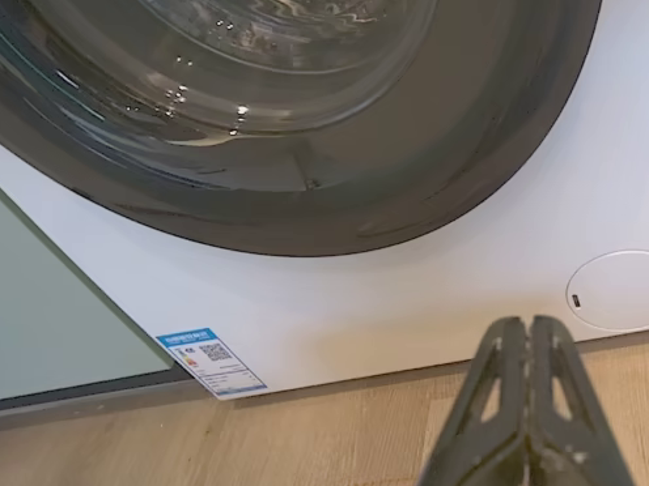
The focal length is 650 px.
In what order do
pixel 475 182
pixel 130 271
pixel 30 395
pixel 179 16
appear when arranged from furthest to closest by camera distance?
pixel 30 395
pixel 130 271
pixel 179 16
pixel 475 182

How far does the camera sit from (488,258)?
56.4 cm

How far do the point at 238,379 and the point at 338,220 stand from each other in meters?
0.324

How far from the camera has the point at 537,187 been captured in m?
0.500

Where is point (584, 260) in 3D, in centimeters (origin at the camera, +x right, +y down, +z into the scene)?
(22.5, 1.6, 54.1)

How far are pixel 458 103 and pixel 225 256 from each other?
0.942 feet

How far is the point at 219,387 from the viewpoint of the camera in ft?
2.630

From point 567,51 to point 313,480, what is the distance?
511mm

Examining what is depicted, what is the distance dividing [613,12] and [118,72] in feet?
1.194

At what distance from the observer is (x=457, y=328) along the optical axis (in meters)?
0.642

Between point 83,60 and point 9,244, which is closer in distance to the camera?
point 83,60

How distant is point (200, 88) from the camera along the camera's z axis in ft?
1.760

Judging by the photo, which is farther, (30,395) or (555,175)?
(30,395)

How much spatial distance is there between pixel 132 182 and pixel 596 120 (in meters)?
0.362

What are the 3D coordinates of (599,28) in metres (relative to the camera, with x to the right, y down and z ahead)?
(0.179, -0.145, 0.400)

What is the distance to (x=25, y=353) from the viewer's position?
844 millimetres

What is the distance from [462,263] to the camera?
1.889ft

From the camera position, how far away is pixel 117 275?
0.695 meters

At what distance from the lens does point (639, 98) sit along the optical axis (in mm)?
425

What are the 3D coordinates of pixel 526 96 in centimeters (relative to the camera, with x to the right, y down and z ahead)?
(12.9, -9.7, 40.8)

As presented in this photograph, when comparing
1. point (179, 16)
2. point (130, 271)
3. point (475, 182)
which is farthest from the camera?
point (130, 271)

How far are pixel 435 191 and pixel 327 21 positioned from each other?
0.142m

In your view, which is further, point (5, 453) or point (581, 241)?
point (5, 453)
